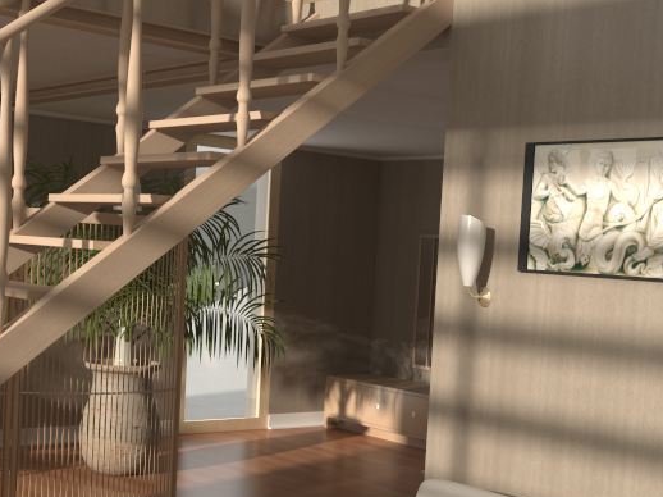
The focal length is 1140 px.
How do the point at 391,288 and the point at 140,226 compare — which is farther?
the point at 391,288

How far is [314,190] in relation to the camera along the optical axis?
32.5 feet

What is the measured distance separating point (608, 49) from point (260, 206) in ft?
19.0

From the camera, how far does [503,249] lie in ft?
14.4

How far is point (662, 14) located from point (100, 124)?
5651 millimetres

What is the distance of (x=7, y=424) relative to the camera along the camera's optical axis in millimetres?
4922

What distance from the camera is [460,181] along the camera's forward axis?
4.61 m

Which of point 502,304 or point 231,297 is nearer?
point 502,304

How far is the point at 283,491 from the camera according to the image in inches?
283

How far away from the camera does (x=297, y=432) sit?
956cm

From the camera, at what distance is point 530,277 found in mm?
4264

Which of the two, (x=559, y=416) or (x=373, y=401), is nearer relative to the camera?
(x=559, y=416)

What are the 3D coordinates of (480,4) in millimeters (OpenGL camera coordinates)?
(597, 971, -4563)

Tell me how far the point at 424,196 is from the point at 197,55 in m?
4.22

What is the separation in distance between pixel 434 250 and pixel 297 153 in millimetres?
1420

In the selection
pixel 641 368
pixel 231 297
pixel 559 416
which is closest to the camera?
pixel 641 368

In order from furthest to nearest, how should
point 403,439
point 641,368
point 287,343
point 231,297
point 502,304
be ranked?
1. point 287,343
2. point 403,439
3. point 231,297
4. point 502,304
5. point 641,368

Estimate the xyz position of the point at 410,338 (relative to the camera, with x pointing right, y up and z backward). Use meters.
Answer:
(0.69, -0.79, -9.90)

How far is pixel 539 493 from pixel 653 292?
91 centimetres

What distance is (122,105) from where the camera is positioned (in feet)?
16.0

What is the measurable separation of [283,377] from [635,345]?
615 centimetres

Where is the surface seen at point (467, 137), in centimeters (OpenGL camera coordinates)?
(55, 45, -458)

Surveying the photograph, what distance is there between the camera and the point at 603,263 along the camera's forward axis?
396 cm
